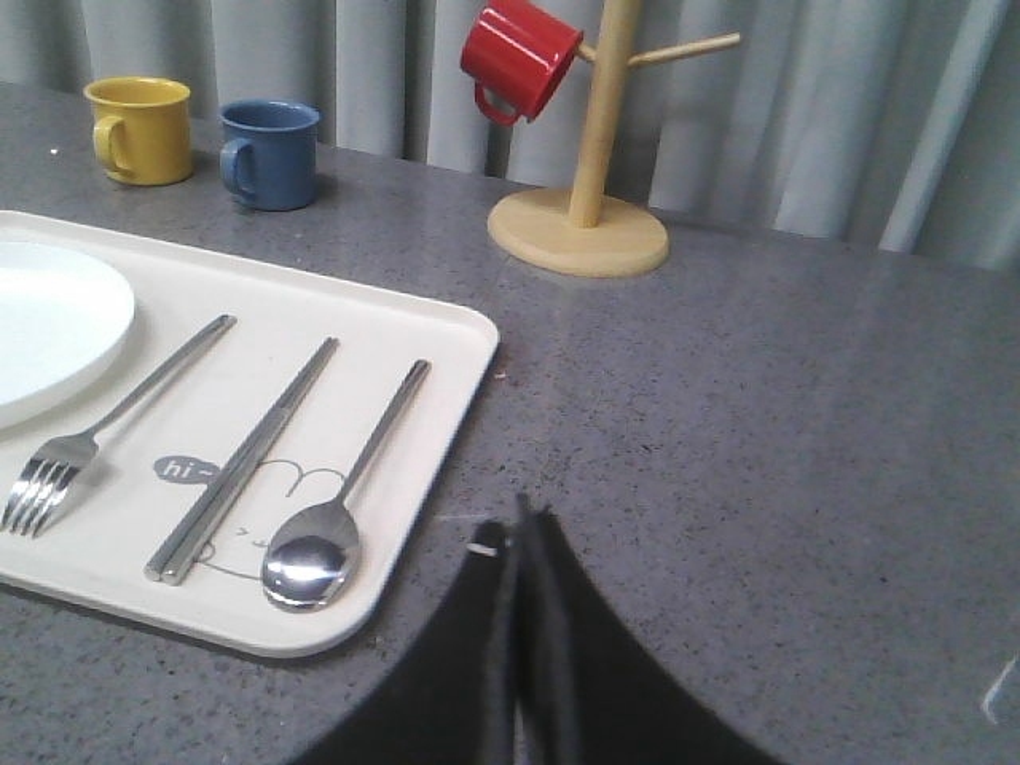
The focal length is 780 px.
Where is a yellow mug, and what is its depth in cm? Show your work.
Position in the image: (144, 131)
Edges: (93, 132), (188, 128)
Span in pixels = sqrt((188 - 93)**2 + (132 - 128)**2) = 95 px
Physical span ~ 7.2 cm
Distance from the camera = focal length * physical span / span in pixels = 780 * 7.2 / 95 = 59.1 cm
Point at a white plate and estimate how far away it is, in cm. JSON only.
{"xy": [66, 303], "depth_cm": 46.6}
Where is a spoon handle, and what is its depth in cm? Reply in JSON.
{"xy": [419, 367], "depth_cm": 45.3}
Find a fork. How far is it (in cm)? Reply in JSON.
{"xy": [61, 458], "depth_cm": 34.2}
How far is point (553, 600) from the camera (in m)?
0.088
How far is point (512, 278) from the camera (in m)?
0.569
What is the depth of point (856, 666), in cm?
31.9
